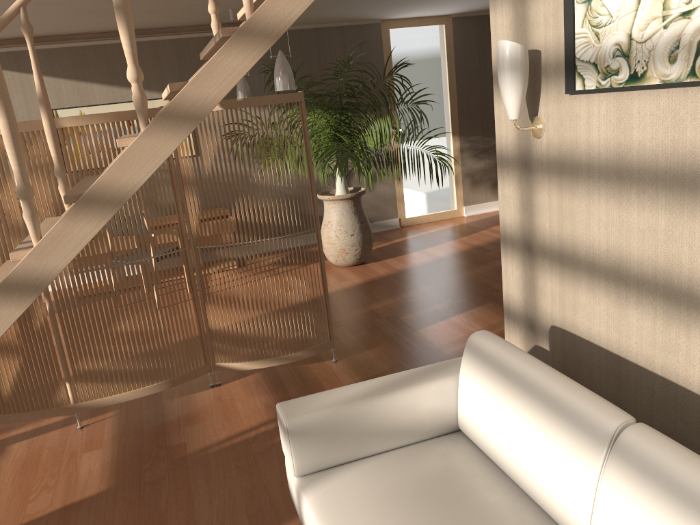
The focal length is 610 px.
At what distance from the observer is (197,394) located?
357 centimetres

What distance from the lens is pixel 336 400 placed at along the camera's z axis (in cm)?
208

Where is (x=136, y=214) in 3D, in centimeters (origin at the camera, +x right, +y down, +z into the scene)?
(-113, -26, 322)

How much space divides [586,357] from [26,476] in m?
2.61

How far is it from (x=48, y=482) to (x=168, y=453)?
1.80 feet

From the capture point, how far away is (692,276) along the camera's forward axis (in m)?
1.70

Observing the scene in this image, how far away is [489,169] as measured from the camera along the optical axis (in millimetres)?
7679

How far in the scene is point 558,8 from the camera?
6.61 feet

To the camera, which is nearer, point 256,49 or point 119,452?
point 256,49

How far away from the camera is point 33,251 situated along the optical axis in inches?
81.0

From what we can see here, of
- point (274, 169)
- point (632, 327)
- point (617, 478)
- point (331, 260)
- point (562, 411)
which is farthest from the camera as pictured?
point (274, 169)

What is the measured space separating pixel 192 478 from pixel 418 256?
146 inches

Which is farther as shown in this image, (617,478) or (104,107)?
(104,107)

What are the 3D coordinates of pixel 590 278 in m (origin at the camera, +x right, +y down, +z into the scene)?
(0.84, 0.06, 2.11)

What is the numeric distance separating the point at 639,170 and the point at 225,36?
1.46m

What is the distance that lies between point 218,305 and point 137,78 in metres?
1.70

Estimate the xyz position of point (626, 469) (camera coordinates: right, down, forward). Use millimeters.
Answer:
(645, 484, 1414)

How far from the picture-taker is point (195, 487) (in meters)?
2.67

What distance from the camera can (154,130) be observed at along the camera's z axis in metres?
2.10

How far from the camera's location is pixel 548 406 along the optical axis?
1693mm

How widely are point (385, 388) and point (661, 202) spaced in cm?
106

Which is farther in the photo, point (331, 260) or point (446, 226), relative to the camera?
point (446, 226)

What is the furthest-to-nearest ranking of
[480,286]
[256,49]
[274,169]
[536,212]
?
[274,169], [480,286], [536,212], [256,49]
